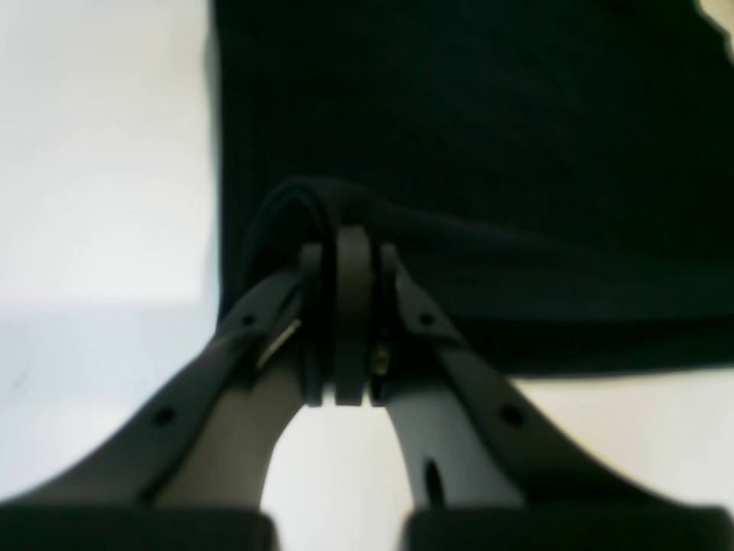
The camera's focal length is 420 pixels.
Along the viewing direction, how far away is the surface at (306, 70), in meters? approximately 0.226 m
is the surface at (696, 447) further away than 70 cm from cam no
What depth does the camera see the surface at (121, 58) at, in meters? approximately 0.204 m
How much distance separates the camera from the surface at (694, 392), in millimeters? approximately 324 mm
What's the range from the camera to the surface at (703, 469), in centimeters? approximately 31.1 cm
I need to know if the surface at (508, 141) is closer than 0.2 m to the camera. no
